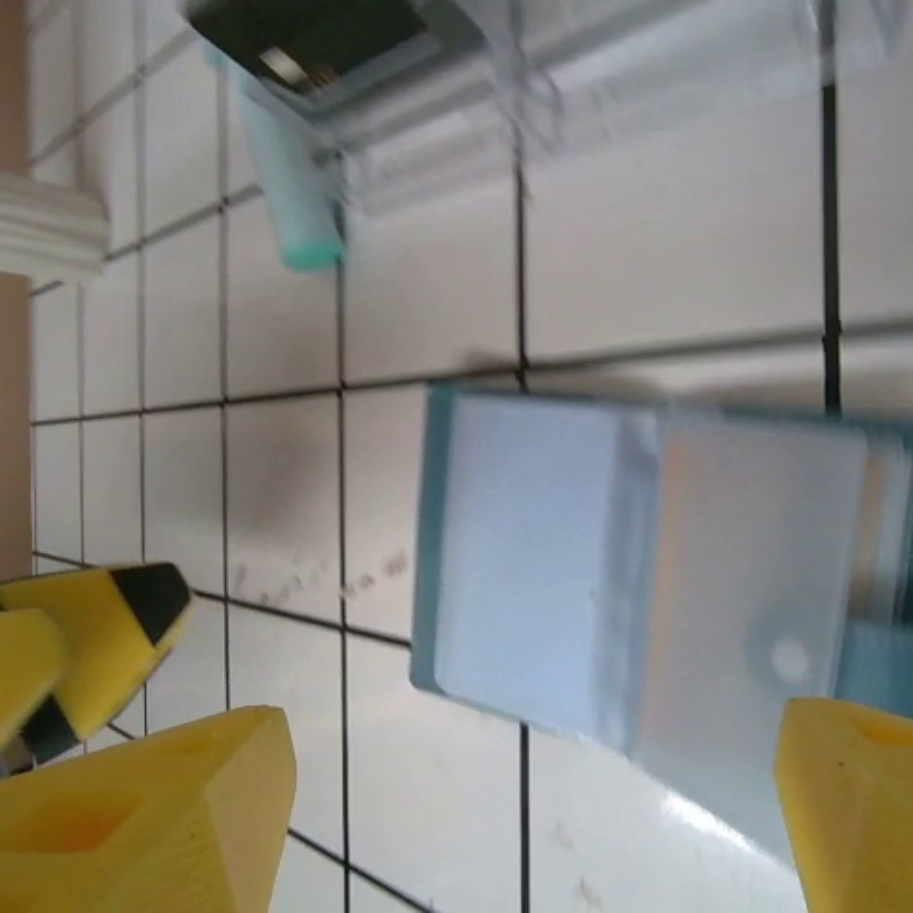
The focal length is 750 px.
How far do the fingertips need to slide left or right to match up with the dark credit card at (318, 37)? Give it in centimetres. 6.5 left
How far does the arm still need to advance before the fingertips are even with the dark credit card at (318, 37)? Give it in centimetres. 19.9
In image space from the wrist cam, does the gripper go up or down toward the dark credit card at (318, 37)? up
